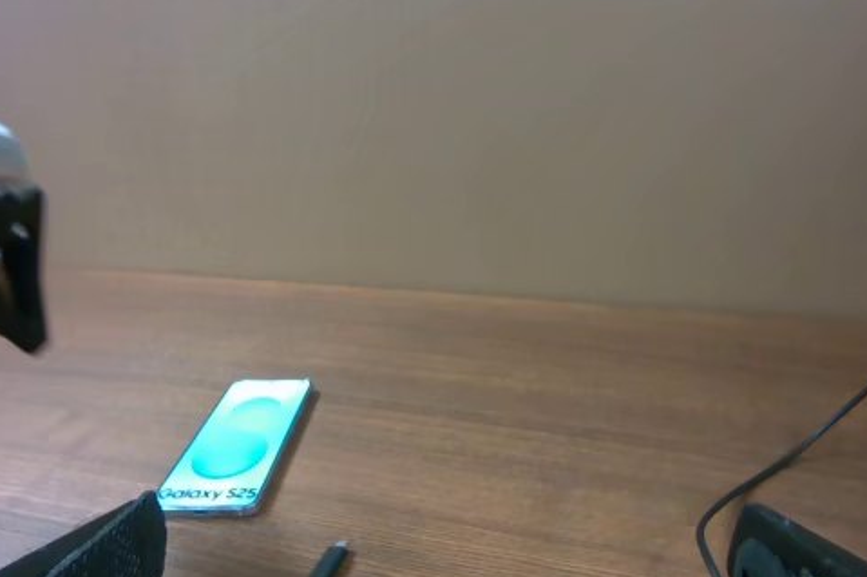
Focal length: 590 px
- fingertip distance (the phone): 32.3 cm
